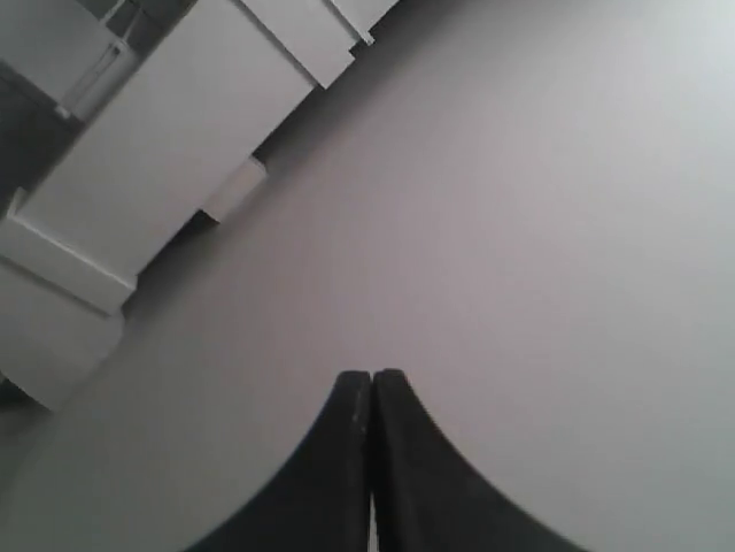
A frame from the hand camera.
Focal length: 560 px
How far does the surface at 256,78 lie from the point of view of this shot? 1.283 metres
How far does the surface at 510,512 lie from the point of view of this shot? 0.069 metres
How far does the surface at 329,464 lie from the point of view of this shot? 0.080 metres
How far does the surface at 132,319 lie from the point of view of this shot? 1.293 metres
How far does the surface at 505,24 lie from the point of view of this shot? 1.037 metres
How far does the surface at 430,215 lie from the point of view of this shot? 0.848 metres
